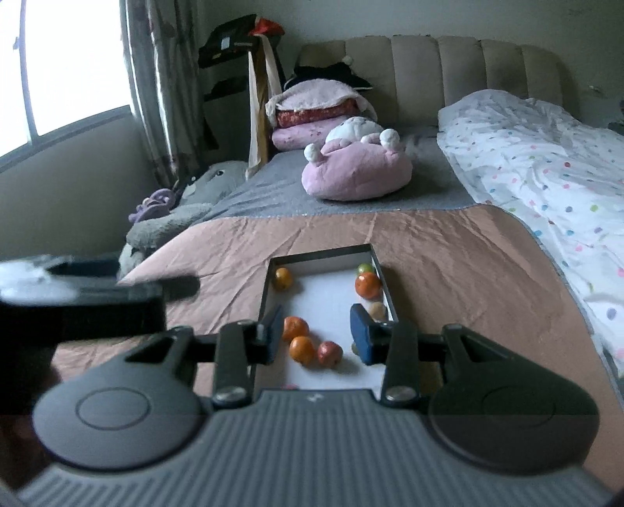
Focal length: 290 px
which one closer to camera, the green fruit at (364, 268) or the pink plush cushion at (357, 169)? Between the green fruit at (364, 268) and the pink plush cushion at (357, 169), the one that comes first in depth is the green fruit.
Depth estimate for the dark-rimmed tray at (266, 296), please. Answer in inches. The dark-rimmed tray at (266, 296) sits 17.4 inches from the camera.
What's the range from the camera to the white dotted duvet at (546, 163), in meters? The white dotted duvet at (546, 163) lies at roughly 0.583 meters from the camera.
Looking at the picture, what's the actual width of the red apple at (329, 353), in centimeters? The width across the red apple at (329, 353) works out to 3.1 centimeters.
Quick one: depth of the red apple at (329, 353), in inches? Looking through the camera, the red apple at (329, 353) is about 12.9 inches away.
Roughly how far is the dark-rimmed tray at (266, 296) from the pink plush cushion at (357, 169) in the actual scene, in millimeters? The pink plush cushion at (357, 169) lies at a distance from the dark-rimmed tray at (266, 296) of about 414 millimeters.
